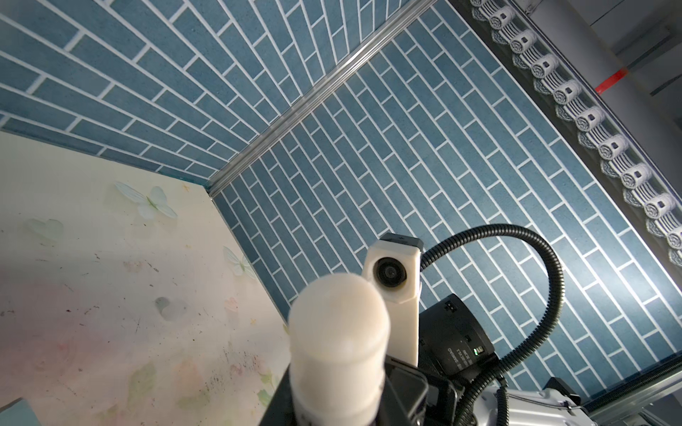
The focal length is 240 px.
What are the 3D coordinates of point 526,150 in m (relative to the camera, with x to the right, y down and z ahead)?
(0.491, -0.194, 0.602)

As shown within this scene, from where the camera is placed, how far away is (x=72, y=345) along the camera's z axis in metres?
0.264

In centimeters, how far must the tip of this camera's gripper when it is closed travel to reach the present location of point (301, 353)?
5.1

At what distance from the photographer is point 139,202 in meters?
0.462

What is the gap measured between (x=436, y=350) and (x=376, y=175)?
52.1cm

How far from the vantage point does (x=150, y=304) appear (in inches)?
14.36

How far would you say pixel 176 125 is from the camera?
1.680 ft

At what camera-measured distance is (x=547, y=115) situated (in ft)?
1.951

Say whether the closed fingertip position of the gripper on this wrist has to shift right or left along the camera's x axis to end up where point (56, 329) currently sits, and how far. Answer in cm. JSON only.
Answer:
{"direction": "left", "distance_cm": 30.0}

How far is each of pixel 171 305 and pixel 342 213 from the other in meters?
0.448

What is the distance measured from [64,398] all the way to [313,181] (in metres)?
0.593

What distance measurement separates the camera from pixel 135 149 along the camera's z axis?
0.502m

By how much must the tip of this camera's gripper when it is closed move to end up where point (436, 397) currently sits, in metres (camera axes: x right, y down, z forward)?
(0.071, 0.051, 0.064)

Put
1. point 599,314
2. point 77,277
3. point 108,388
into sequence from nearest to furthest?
point 108,388 → point 77,277 → point 599,314

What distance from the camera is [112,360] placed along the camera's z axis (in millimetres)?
286

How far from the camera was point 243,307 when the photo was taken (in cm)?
54.8

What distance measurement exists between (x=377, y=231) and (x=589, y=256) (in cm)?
50.7

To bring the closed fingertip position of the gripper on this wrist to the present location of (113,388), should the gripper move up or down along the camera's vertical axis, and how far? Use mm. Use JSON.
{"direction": "down", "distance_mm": 114}

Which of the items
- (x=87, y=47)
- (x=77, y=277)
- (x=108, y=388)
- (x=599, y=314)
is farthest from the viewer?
(x=599, y=314)

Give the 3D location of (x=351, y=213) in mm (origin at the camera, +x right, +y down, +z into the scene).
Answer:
(55, -50, 685)

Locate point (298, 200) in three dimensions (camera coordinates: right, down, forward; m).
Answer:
(-0.099, -0.091, 0.715)

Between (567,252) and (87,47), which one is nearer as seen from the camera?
(87,47)

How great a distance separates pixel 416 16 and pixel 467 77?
0.698ft

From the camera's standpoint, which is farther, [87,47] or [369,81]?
[369,81]

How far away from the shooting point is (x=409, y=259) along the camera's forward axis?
153 mm

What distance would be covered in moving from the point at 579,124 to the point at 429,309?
2.248ft
